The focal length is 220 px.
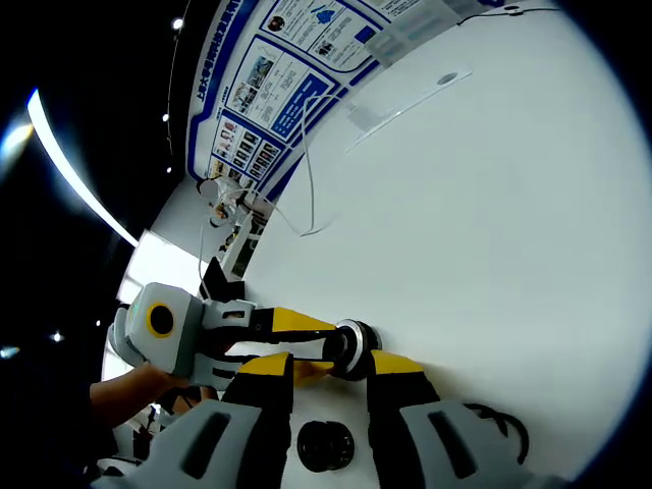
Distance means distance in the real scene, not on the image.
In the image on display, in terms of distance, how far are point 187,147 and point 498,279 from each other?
4202 millimetres

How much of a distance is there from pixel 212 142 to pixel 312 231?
338.9cm

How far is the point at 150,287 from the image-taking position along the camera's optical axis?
0.122 metres

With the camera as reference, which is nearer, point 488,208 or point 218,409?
point 218,409

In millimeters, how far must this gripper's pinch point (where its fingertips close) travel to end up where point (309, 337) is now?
25

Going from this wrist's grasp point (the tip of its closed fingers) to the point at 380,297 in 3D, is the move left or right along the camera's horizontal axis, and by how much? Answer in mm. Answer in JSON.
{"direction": "right", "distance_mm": 33}

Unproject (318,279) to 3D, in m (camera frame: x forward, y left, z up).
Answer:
(0.248, 0.014, -0.032)

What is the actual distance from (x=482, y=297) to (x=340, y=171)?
0.334 metres

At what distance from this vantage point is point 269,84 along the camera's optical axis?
1.714 m

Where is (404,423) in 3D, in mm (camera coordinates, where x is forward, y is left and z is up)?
(49, -24, -54)

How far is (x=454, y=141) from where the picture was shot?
0.159m

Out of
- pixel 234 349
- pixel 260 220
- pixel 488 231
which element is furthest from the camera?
pixel 260 220

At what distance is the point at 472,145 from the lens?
0.138 meters

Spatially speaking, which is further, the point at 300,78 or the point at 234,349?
the point at 300,78

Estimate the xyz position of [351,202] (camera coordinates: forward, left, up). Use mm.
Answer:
(272, -28, 65)

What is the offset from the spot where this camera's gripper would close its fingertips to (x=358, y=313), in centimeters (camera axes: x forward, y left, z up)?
(4.0, -1.8, 1.3)

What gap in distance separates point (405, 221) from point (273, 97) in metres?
2.499

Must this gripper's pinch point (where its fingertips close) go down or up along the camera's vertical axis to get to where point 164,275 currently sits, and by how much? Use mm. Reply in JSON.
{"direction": "down", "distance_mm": 394}

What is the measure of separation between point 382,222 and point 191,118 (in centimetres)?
352.7

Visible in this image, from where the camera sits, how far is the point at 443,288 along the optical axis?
114 millimetres

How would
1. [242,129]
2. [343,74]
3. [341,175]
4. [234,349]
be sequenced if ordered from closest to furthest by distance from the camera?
[341,175] → [234,349] → [343,74] → [242,129]

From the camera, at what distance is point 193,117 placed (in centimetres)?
221.6

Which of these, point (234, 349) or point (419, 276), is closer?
point (419, 276)

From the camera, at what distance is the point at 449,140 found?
165 millimetres

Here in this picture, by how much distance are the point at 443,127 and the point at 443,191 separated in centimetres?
9.7

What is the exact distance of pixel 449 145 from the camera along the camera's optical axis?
0.162 meters

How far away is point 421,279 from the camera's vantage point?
132 mm
